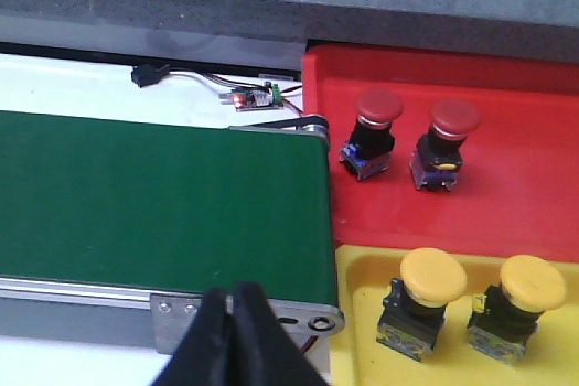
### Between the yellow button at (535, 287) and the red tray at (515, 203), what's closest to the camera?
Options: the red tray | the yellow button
the yellow button

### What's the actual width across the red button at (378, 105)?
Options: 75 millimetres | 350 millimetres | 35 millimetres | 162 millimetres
35 millimetres

